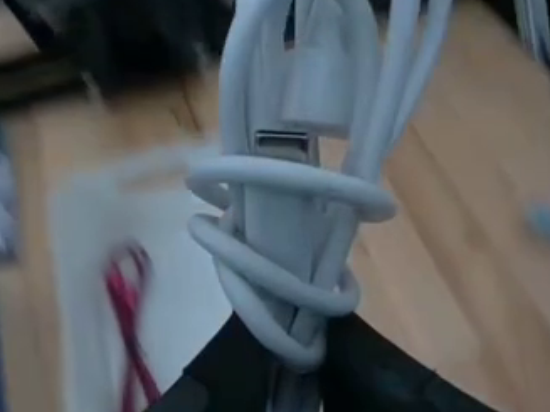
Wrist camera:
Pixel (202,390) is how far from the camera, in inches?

about 2.7 inches

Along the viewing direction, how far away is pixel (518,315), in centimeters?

about 38.9 centimeters

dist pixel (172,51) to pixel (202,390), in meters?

about 0.502 meters

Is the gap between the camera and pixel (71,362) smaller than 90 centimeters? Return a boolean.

true

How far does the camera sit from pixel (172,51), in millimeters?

about 531 millimeters

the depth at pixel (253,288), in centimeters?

about 9.2 centimeters

